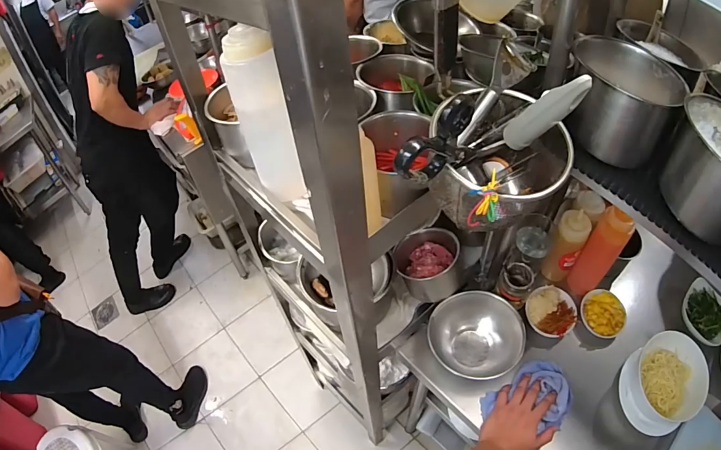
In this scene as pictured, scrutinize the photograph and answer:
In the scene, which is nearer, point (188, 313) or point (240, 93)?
point (240, 93)

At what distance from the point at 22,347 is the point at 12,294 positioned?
191 mm

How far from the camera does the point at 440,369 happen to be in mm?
738

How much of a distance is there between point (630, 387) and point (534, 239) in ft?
1.195

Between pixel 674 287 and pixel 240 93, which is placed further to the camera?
pixel 674 287

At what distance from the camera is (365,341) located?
581 mm

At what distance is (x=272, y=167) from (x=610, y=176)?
42.0 cm

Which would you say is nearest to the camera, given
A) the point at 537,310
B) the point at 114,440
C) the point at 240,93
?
the point at 240,93

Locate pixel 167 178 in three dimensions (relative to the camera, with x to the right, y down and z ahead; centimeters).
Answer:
(-79.5, -19.8, 152.9)

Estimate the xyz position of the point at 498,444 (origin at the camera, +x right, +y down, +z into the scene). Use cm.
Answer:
(22.5, 34.8, 55.0)

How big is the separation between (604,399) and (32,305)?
141.1 cm

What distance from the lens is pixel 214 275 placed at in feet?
6.148

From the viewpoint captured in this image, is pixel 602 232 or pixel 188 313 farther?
pixel 188 313

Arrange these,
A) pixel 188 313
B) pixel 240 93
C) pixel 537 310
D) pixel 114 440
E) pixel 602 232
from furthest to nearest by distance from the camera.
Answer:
pixel 188 313 → pixel 114 440 → pixel 537 310 → pixel 602 232 → pixel 240 93

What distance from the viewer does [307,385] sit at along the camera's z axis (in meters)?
1.548

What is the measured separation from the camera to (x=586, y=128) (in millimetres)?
419

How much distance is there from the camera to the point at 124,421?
1328 mm

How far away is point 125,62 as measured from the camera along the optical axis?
3.626 ft

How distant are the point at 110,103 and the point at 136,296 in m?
1.037

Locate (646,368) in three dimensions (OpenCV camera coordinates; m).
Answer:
(0.572, 0.277, 0.613)

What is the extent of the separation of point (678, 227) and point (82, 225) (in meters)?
2.868

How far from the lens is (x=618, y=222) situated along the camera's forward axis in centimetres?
60.4

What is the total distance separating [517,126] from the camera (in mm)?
306
